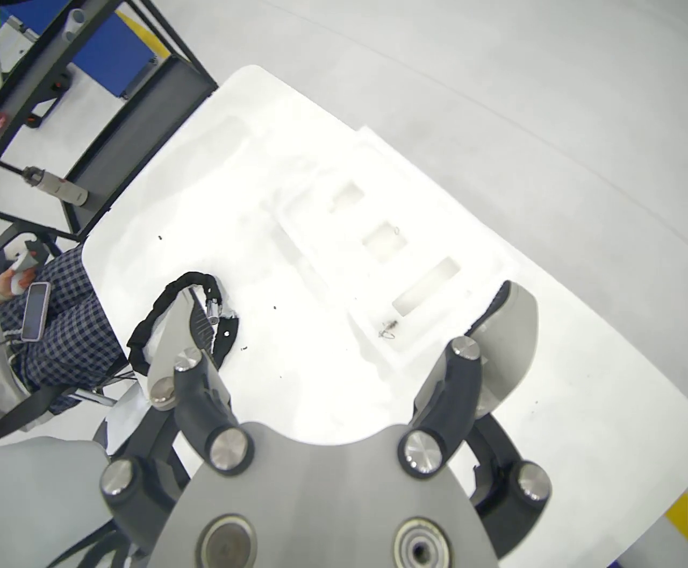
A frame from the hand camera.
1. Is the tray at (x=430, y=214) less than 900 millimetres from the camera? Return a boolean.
true
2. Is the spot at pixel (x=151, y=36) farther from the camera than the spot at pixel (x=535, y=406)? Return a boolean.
true
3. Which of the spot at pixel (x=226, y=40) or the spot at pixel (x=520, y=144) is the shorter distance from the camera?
spot at pixel (x=520, y=144)
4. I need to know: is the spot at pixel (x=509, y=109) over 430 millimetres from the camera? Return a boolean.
true
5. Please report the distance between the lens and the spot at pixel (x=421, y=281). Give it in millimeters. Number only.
338
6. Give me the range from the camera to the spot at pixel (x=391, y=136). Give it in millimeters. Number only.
1082
